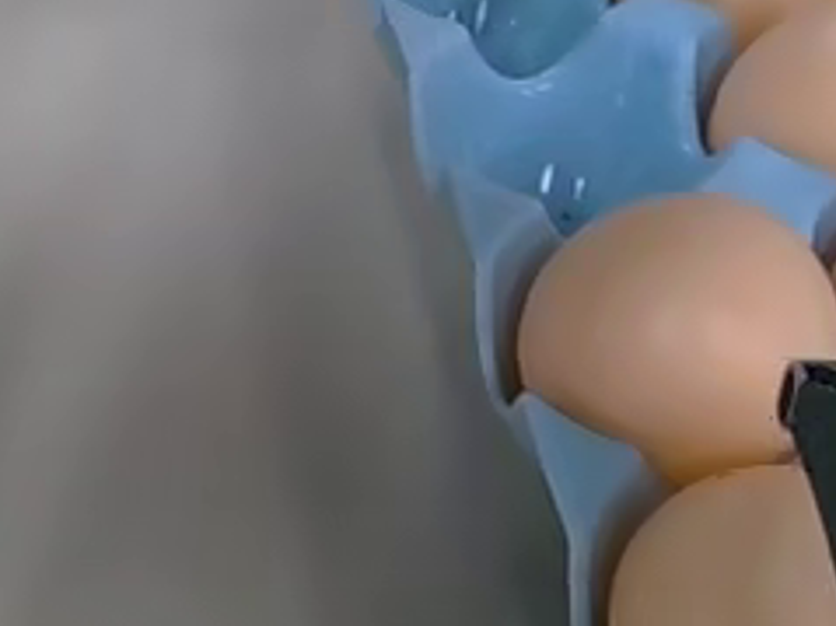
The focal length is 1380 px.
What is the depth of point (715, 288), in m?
0.171
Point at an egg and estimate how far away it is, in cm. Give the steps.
Location: (662, 323)
Endpoints: (616, 438), (759, 210)
Size in the image = sqrt((759 - 616)**2 + (438 - 210)**2) = 269 px
Real size ~ 3.5 cm
Depth = focal length * real size / size in the image = 1380 * 3.5 / 269 = 18.0 cm
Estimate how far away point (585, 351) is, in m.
0.175
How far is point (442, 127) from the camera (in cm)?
22.9
